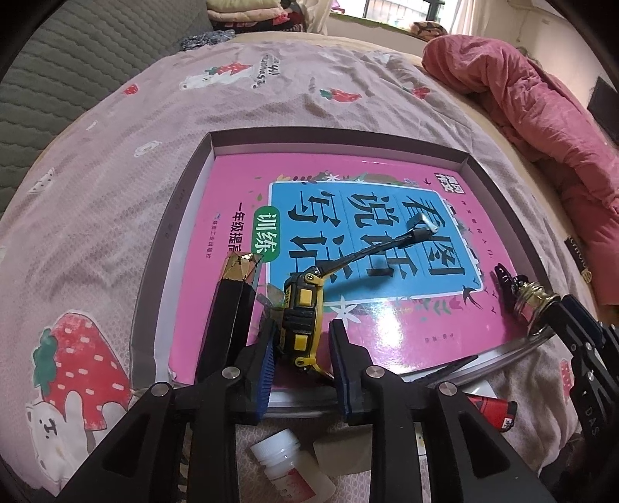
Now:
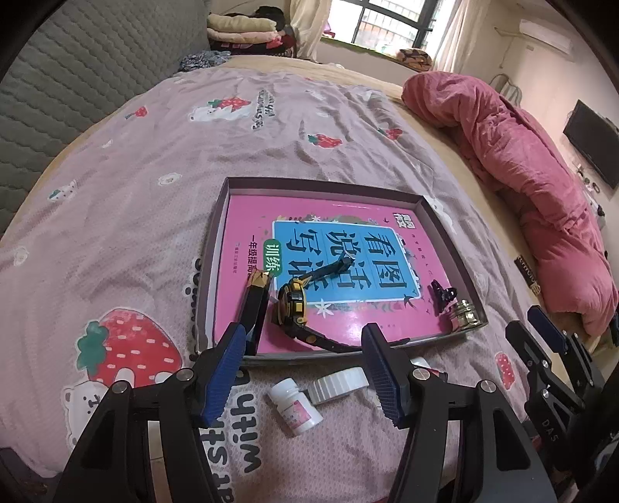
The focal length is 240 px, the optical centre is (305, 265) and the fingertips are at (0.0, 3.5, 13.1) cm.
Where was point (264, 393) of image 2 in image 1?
[247, 444]
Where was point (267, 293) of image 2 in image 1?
[250, 289]
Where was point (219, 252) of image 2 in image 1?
[190, 228]
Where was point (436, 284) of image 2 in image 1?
[502, 269]
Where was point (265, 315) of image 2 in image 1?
[249, 326]
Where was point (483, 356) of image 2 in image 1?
[550, 368]
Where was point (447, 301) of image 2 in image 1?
[518, 294]
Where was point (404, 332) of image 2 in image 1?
[465, 345]
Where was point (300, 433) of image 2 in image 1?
out of view
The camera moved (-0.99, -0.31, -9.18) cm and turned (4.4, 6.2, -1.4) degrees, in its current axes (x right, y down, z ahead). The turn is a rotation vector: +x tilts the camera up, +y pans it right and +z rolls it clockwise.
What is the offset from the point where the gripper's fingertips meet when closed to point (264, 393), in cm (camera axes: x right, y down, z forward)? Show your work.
Same point in image 1: (247, 444)
Lens distortion: too large to triangulate
Estimated depth ≈ 18.3 cm
Right of the camera ≈ -3.6 cm
Down from the camera ≈ 11.0 cm
Offset = (right, down, depth) − fingertips = (-3.6, 11.0, 18.3) − (0.0, 3.5, 13.1) = (-3.6, 7.5, 5.2) cm
Between the fingers? no
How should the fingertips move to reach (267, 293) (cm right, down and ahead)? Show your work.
Same point in image 1: (250, 289)
Lens distortion: small
With the camera's turn undone = (250, 289) rotated by (-4.4, -6.2, 1.4) degrees = (220, 307)
Disparity in x = 220 − 267 = -47 px
Pixels from centre = 220 − 305 = -85 px
Depth = (focal length × move right − pixels from centre × move ahead) ÷ disparity = (240 × (-0.99) − (-85) × (-9.18)) ÷ (-47) = (-237.6 − 780.3) ÷ (-47) = -1017.9 ÷ (-47) = 21.7 cm
Right of the camera ≈ -3.6 cm
Down from the camera ≈ 2.5 cm
Offset = (right, down, depth) − fingertips = (-3.6, 2.5, 21.7) − (0.0, 3.5, 13.1) = (-3.6, -1.0, 8.6) cm
Between the fingers? no
